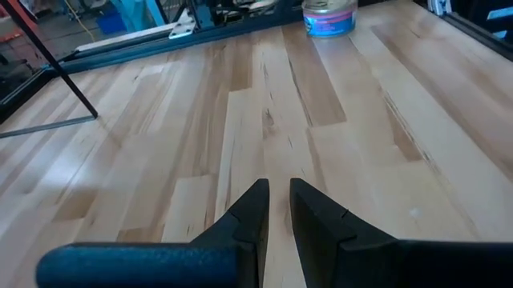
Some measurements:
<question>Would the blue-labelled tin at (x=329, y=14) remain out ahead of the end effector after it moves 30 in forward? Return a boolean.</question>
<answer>false</answer>
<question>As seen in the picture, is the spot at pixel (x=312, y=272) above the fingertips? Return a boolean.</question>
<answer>False.</answer>
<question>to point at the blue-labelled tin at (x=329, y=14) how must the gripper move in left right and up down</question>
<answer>To face the blue-labelled tin at (x=329, y=14) head-on, the hand should translate 3.7 in to the right and 4.3 in up.</answer>
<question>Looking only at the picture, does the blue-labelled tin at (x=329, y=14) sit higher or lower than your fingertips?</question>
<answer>The blue-labelled tin at (x=329, y=14) is higher in the picture.</answer>
